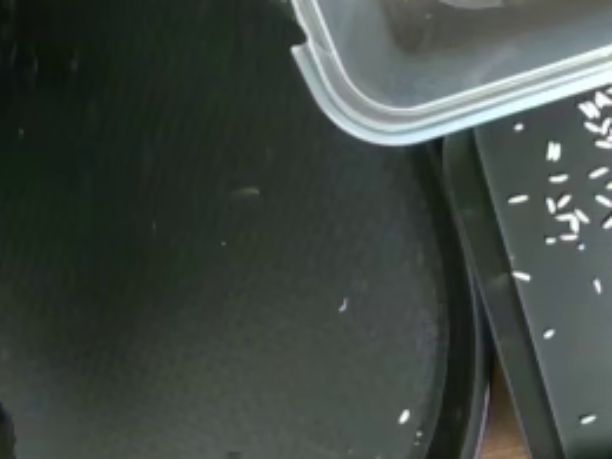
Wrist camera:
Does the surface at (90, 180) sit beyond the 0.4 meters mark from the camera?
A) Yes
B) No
B
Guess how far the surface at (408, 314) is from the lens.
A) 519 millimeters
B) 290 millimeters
B
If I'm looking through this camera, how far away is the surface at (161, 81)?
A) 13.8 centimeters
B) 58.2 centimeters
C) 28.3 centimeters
C
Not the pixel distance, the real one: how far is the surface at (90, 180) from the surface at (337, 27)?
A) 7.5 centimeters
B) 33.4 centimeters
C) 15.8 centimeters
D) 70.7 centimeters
C
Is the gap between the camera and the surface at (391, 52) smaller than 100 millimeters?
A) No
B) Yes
A
